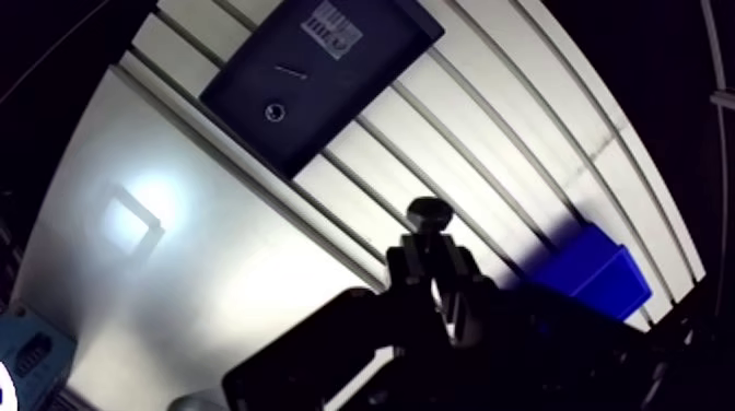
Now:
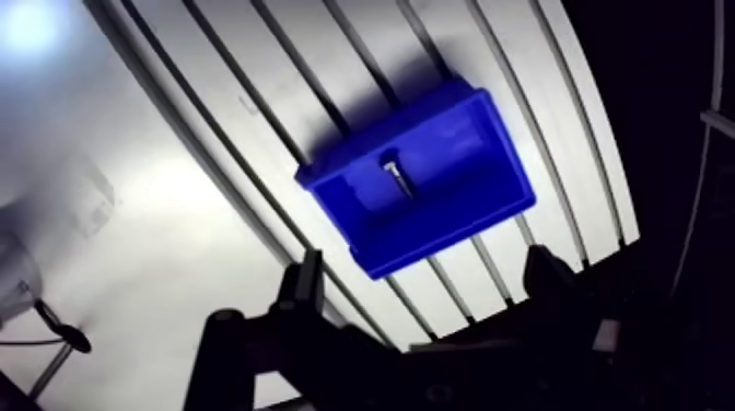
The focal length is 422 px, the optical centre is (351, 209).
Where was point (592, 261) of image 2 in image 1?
[677, 300]
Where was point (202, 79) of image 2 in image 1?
hidden
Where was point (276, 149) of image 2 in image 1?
hidden
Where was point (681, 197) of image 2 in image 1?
[712, 176]
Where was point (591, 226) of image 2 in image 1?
[674, 280]
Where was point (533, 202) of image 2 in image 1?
[649, 295]
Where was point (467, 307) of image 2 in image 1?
hidden
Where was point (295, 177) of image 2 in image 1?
hidden
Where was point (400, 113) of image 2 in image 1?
[562, 259]
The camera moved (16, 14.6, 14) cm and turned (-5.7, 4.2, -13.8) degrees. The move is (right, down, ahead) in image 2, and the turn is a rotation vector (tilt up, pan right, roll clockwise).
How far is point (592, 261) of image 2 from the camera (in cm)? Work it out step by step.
Match in image 1: (677, 300)
Lens distortion: too large to triangulate
Depth: about 41.5 cm
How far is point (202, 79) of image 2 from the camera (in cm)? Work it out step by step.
Match in image 1: hidden, so can't triangulate
Depth: about 34.7 cm
